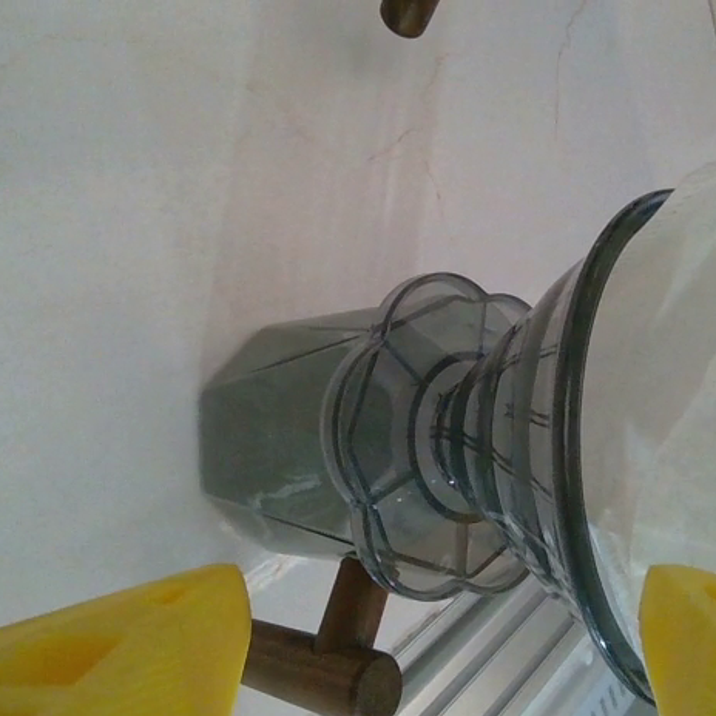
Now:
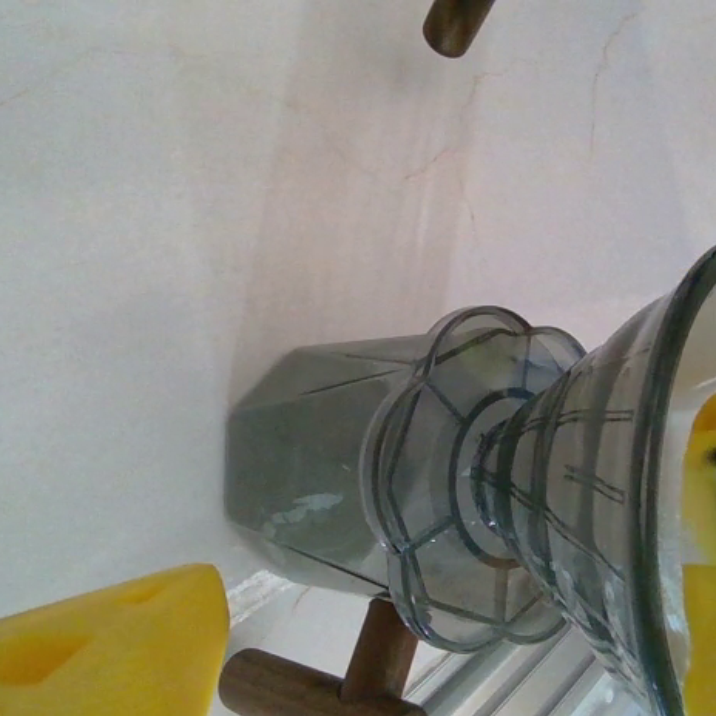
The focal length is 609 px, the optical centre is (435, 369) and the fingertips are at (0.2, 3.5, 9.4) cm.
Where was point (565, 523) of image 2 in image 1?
[506, 458]
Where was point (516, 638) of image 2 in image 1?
[478, 588]
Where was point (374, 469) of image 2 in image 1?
[334, 429]
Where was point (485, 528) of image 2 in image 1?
[446, 485]
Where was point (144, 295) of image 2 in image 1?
[112, 279]
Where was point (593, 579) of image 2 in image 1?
[530, 504]
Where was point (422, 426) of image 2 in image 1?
[380, 388]
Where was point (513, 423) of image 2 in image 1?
[465, 380]
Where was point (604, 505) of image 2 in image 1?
[536, 433]
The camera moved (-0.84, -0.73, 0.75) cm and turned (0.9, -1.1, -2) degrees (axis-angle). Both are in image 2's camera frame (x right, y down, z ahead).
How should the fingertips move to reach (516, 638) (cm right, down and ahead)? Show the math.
Match in image 1: (478, 588)
Lens distortion: small
With the camera's turn undone = (478, 588) rotated by (-0.9, 1.1, 2) degrees = (482, 601)
Shift in y = 601 - 638 = -37 px
Pixels from centre = 601 - 369 = 232 px
Depth = (focal length · move down - pixels from centre · move ahead) / shift = (609 · (-0.73) - 232 · 0.75) / (-37) = (-444.57 - 174) / (-37) = -618.57 / (-37) = 16.7 cm
Right of the camera = (x - centre x) · depth / focal length = (516 - 435) · 16.7 / 609 = 2.2 cm
Down from the camera = (y - centre y) · depth / focal length = (638 - 369) · 16.7 / 609 = 7.4 cm
From the fingertips = (right, down, depth) - fingertips = (2.2, 7.4, 16.7) - (0.2, 3.5, 9.4) = (2.0, 3.9, 7.3) cm
Is that point where the fingertips would close? no
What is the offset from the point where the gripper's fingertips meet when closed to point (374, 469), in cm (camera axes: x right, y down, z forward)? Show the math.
Match in image 1: (334, 429)
Lens distortion: small
With the camera's turn undone = (334, 429) rotated by (-0.9, 1.1, 2) degrees = (344, 435)
Shift in y = 435 - 469 = -34 px
Pixels from centre = 435 - 369 = 66 px
Depth = (focal length · move down - pixels from centre · move ahead) / shift = (609 · (-0.73) - 66 · 0.75) / (-34) = (-444.57 - 49.5) / (-34) = -494.07 / (-34) = 14.5 cm
Right of the camera = (x - centre x) · depth / focal length = (374 - 435) · 14.5 / 609 = -1.5 cm
Down from the camera = (y - centre y) · depth / focal length = (469 - 369) · 14.5 / 609 = 2.4 cm
From the fingertips = (right, down, depth) - fingertips = (-1.5, 2.4, 14.5) - (0.2, 3.5, 9.4) = (-1.7, -1.1, 5.1) cm
Is that point where the fingertips would close? no
